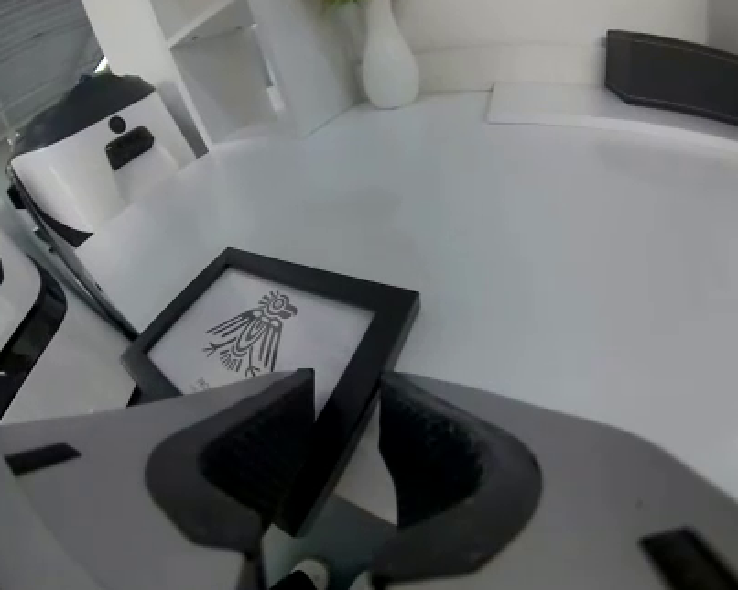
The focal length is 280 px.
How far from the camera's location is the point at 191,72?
0.383m

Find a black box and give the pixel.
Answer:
(678, 76)

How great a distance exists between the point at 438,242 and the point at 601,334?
0.368 ft

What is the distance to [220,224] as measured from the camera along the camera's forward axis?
0.889ft

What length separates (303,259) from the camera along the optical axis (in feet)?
0.669

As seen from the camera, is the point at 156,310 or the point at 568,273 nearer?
the point at 568,273

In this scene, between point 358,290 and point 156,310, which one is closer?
point 358,290

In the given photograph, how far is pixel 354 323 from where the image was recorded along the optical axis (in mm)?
140

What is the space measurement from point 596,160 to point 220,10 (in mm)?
545

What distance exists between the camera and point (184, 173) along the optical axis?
17.97 inches

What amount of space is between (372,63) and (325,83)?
10.0cm

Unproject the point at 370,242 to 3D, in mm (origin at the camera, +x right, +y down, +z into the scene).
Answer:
(1, -38, 200)

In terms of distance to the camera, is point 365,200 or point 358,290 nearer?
point 358,290

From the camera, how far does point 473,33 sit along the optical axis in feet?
1.081

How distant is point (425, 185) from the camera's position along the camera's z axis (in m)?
0.233

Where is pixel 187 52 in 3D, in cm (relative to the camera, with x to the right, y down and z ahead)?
(-37.1, -47.5, 35.4)

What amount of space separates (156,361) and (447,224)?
214 mm

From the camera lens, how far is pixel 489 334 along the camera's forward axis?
0.458ft
